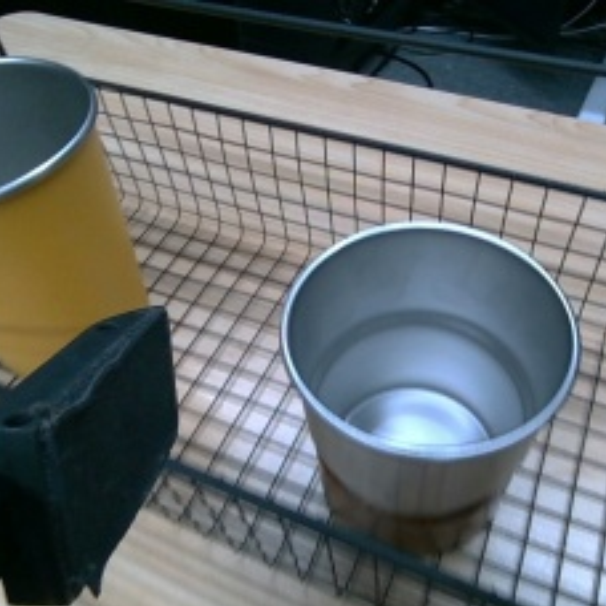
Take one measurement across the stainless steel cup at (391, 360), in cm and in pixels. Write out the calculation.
Physical size: about 7.5 cm
Opposite edges: (290, 294), (524, 447)
Size in the image = sqrt((524 - 290)^2 + (447 - 294)^2) = 280 px
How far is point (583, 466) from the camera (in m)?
0.216
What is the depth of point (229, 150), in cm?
35.5
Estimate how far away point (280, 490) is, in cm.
21.5
